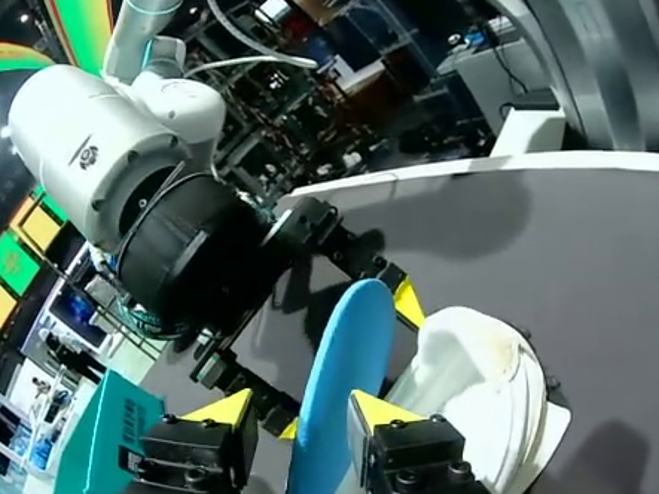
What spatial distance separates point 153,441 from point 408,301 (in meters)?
0.155

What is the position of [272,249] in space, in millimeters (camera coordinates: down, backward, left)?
(1, -175, 32)

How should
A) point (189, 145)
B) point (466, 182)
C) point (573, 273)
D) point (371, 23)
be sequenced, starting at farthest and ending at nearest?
point (371, 23), point (466, 182), point (189, 145), point (573, 273)

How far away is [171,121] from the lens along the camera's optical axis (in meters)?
0.240

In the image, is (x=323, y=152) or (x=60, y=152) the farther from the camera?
(x=323, y=152)

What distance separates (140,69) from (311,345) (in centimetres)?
56.5

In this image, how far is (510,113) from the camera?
2.704ft

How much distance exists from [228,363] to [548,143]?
840mm

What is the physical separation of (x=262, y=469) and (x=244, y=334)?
265 millimetres

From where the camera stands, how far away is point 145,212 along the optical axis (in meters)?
0.109

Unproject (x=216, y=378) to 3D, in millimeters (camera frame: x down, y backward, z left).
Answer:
(79, -171, 69)

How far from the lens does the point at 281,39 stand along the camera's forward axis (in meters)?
2.216

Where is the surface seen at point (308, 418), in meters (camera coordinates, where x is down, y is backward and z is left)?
(0.063, -0.104, 0.007)

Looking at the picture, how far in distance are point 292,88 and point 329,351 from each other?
9.011ft

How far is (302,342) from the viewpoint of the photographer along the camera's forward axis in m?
0.386

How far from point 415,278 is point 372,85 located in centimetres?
352.5

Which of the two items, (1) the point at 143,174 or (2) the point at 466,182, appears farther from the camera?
(2) the point at 466,182

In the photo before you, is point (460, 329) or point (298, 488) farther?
point (460, 329)

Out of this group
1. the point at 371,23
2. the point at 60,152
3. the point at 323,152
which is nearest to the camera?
the point at 60,152

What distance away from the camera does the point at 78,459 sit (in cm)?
42.6

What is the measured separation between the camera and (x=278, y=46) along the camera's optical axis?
221.2 cm

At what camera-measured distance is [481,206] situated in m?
0.338

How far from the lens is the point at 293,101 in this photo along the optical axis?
94.37 inches
